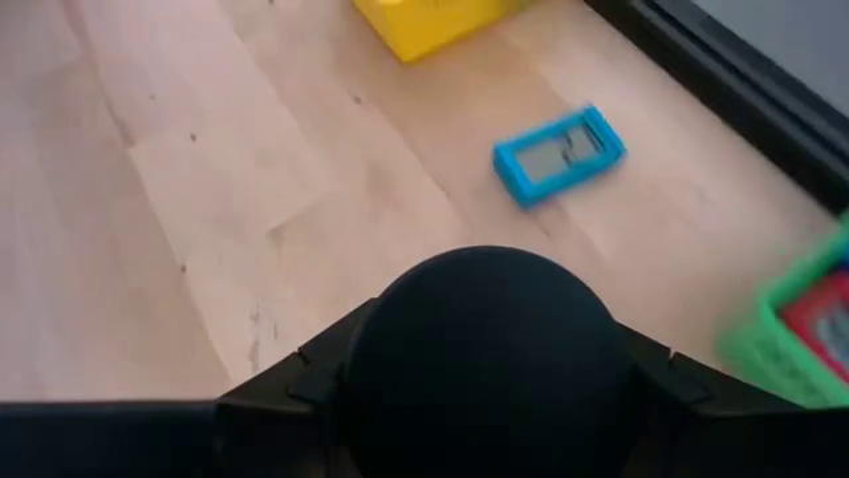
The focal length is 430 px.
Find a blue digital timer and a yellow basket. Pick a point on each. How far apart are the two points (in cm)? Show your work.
Blue digital timer: pixel (571, 150), depth ≈ 22.9 cm
Yellow basket: pixel (417, 25), depth ≈ 24.4 cm
Offset across the image ≈ 11.0 cm
Depth offset = 24.4 − 22.9 = 1.5 cm
Distance = √(offset across the image² + depth offset²) = √(11.0² + 1.5²) = 11.1 cm
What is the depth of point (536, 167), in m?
0.225
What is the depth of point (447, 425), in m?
0.068
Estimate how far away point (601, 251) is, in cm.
22.0
